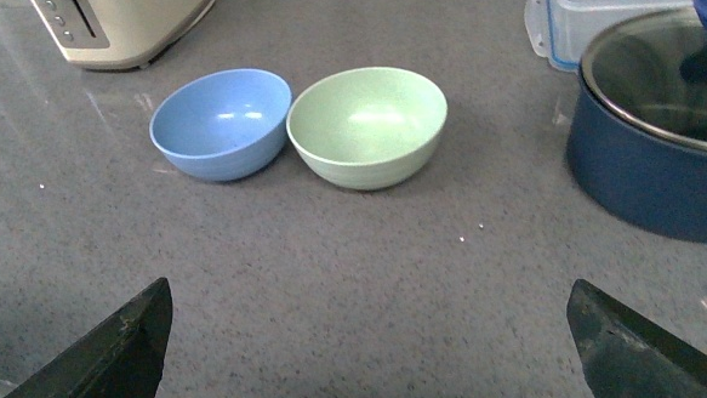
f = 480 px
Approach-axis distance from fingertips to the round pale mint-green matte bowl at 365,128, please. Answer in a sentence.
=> The fingertips would come level with the round pale mint-green matte bowl at 365,128 after a forward move of 35.2 cm.
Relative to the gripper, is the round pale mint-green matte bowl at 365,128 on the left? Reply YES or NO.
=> NO
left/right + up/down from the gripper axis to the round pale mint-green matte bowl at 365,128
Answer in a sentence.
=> The sideways and vertical offset from the gripper's axis to the round pale mint-green matte bowl at 365,128 is 3.5 cm to the right and 11.7 cm down.
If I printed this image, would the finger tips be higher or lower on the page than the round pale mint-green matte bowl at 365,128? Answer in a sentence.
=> The finger tips are lower in the image.
